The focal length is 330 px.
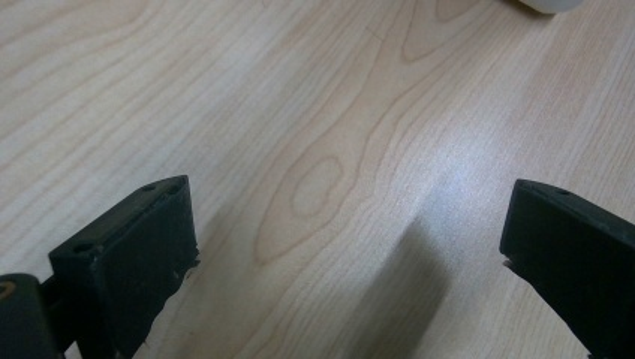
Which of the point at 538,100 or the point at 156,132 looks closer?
the point at 156,132

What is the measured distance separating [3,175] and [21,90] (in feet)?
0.10

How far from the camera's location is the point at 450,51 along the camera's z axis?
13.8cm

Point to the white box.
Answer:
(550, 5)

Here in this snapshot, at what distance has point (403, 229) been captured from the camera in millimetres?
113

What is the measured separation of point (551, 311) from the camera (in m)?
0.11

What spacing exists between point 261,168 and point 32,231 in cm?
7.2

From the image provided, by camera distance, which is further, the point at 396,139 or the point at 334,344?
the point at 396,139

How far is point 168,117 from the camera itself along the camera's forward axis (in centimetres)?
11.4

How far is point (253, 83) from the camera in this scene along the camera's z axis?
12.2cm

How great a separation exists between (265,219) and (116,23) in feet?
0.31

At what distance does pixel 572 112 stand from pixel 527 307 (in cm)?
8.5

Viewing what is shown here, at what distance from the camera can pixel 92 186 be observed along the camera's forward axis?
10.4cm

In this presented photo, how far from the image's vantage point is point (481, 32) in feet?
0.47

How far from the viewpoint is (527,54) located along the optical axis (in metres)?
0.14

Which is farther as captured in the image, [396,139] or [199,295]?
[396,139]

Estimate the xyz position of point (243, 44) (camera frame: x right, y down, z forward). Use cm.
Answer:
(-2.9, -5.3, 12.7)

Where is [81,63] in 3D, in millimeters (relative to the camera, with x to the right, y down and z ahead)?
(-85, -42, 116)
